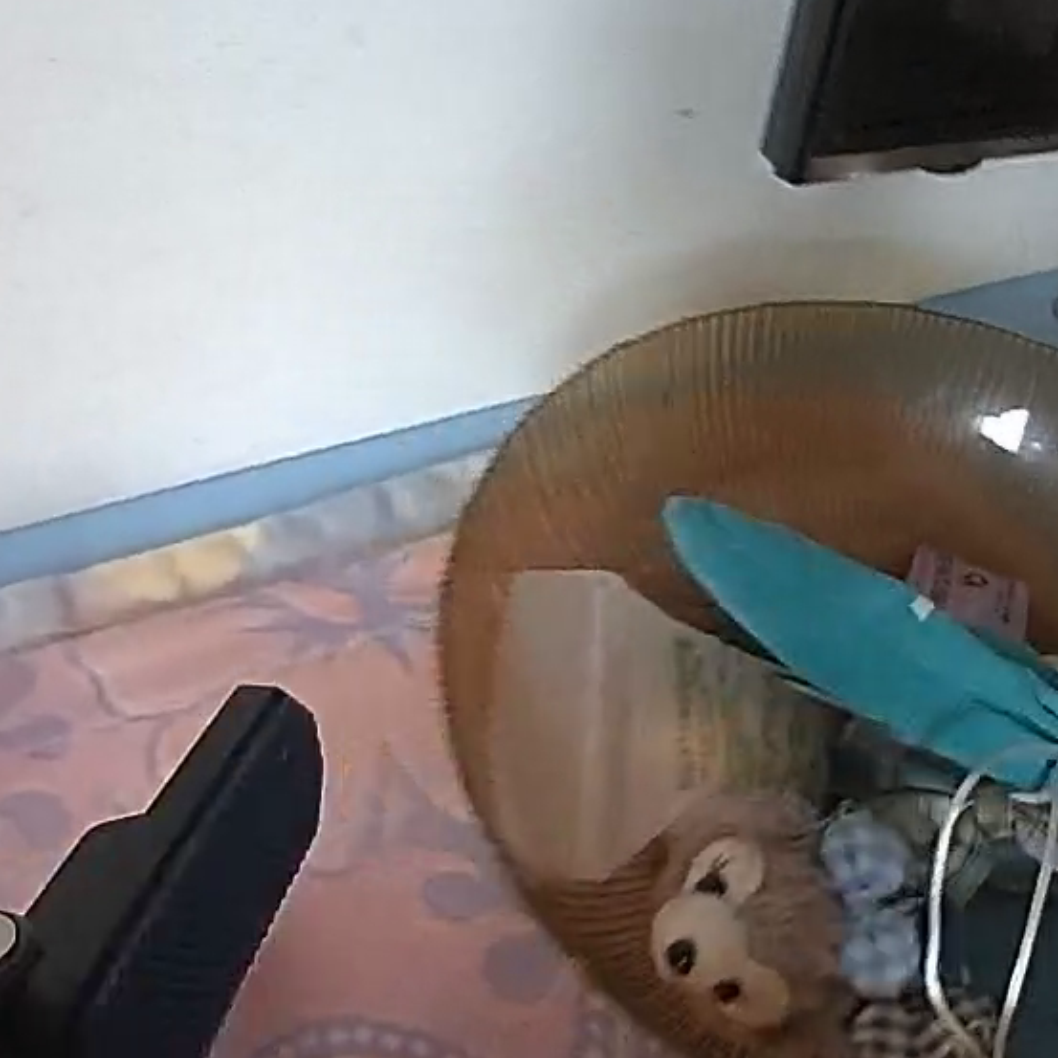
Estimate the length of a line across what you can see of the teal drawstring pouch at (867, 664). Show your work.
Real size: about 3.5 cm
Opposite edges: (846, 710), (907, 582)
Size in the image = sqrt((907 - 846)^2 + (710 - 582)^2) = 142 px
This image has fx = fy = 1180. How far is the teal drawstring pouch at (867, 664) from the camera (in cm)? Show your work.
Depth = focal length * real size / size in the image = 1180 * 3.5 / 142 = 29.1 cm
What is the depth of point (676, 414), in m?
0.35
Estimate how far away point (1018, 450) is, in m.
0.39
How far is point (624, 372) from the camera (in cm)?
33.4
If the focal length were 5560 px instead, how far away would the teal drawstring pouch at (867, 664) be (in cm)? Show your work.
Depth = focal length * real size / size in the image = 5560 * 3.5 / 142 = 137.0 cm
